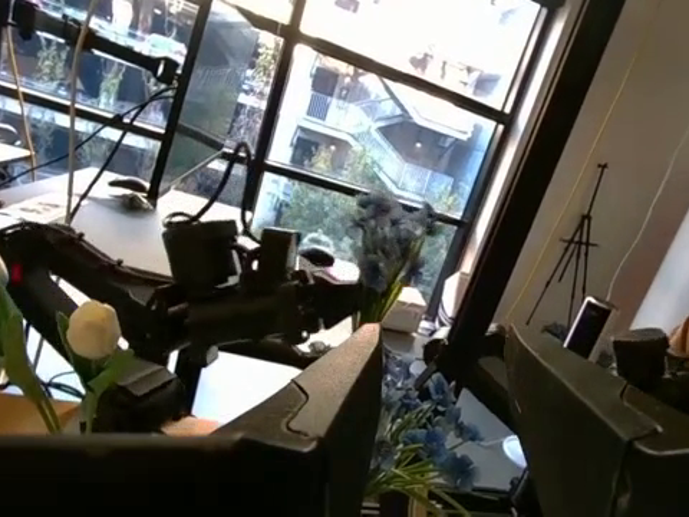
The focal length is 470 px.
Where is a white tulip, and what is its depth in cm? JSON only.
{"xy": [94, 331], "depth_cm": 32.9}
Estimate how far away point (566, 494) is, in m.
0.08
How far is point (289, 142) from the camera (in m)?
3.15
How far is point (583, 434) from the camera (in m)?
0.07
